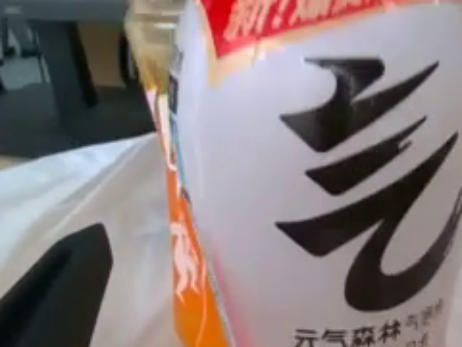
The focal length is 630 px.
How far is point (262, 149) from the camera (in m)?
0.105
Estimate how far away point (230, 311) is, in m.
0.133
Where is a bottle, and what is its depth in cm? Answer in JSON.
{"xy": [330, 62], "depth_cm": 9.9}
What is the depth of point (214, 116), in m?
0.106
